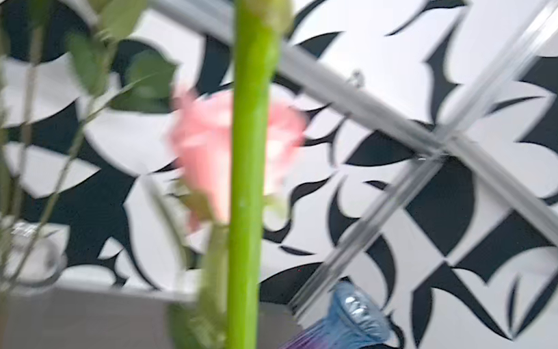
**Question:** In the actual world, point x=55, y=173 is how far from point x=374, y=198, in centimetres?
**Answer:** 59.6cm

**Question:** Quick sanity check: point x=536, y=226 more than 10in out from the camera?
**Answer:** yep

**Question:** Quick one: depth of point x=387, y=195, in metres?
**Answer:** 0.927m

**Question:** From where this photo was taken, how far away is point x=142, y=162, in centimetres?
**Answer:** 63.0cm

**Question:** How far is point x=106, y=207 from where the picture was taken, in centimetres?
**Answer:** 63.8cm

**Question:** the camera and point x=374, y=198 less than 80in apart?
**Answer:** yep

